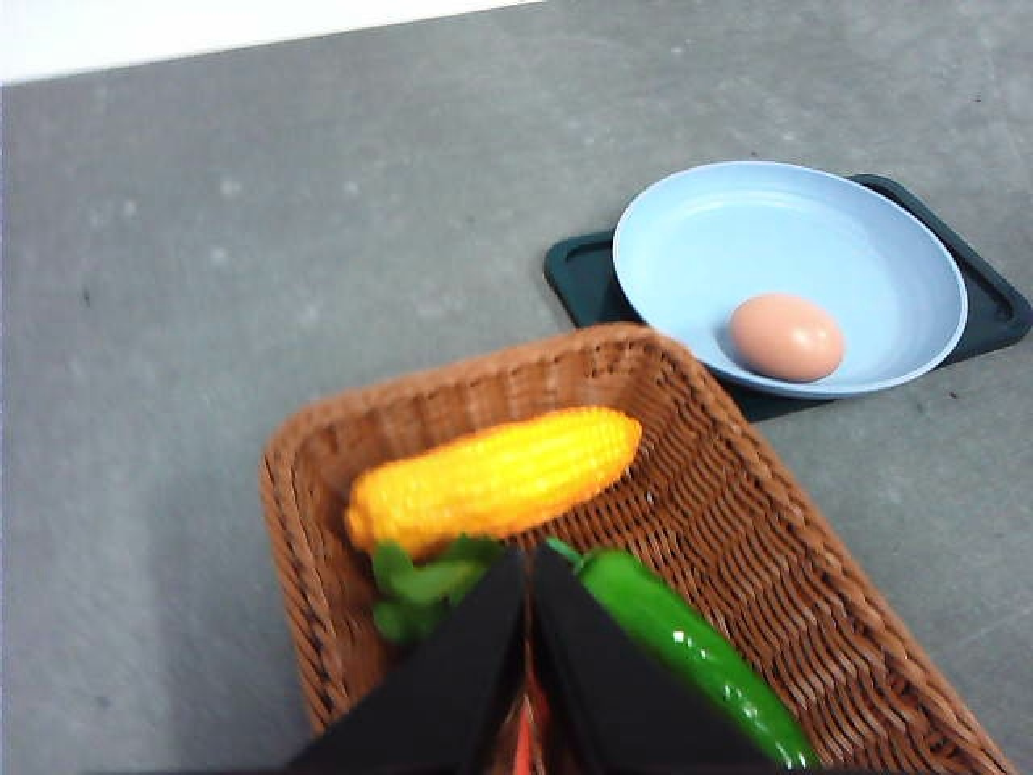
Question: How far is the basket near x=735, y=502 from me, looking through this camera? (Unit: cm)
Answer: roughly 31.4 cm

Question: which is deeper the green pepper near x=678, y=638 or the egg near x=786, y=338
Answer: the egg

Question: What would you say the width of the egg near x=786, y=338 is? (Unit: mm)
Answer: roughly 62 mm

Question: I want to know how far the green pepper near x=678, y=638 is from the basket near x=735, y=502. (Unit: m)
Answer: roughly 0.066 m

